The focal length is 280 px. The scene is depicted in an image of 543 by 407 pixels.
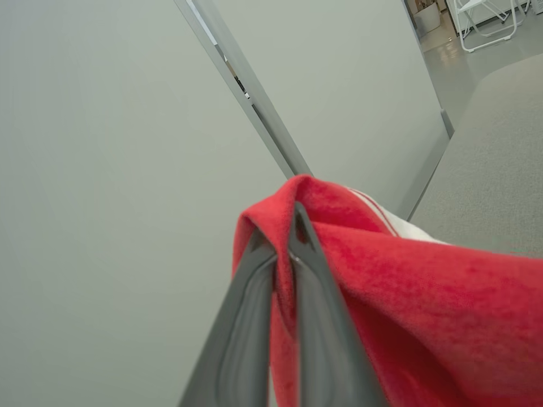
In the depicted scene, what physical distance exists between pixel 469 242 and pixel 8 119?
72.5 cm

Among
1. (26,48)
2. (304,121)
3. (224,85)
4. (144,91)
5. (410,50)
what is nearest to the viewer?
(26,48)

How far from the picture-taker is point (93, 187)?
0.433m

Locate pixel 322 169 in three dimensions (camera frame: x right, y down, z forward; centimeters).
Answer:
(13.9, -9.1, 76.3)

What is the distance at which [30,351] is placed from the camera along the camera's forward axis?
1.232ft

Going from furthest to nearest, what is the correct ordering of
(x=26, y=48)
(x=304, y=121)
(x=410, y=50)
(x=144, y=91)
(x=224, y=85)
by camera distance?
(x=410, y=50) > (x=304, y=121) > (x=224, y=85) > (x=144, y=91) > (x=26, y=48)

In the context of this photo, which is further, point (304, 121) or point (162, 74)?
point (304, 121)

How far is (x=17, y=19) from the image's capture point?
0.373m

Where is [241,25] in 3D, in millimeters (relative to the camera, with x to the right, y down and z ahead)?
(-68, -409, 624)

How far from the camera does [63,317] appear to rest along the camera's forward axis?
0.402 m

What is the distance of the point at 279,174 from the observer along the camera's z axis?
680 mm

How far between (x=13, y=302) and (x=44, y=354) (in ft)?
0.286

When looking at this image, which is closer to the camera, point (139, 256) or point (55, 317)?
point (55, 317)

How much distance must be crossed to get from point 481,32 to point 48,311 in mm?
3492

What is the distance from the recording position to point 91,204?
0.431 metres

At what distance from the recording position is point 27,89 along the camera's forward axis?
1.248ft

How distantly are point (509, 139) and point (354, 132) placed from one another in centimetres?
37.9

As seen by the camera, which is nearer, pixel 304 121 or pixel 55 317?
pixel 55 317

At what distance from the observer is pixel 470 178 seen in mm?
583

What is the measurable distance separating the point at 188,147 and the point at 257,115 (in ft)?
0.659

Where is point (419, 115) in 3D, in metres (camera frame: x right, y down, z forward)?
(0.586, -0.349, 1.090)

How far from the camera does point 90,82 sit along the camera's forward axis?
43.2 centimetres

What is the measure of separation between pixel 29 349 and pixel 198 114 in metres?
0.456
